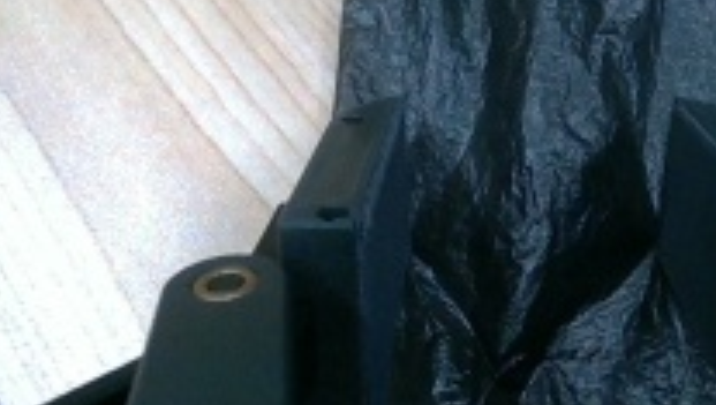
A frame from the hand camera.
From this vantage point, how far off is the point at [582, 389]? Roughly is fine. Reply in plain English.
From the viewpoint of this photo, the point at [582, 389] is 10 centimetres away.
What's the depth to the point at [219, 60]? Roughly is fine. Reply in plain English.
In camera coordinates, the point at [219, 60] has a depth of 12 centimetres.
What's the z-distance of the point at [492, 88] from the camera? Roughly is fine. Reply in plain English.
Relative to the camera, the point at [492, 88] sits at a depth of 11 centimetres.
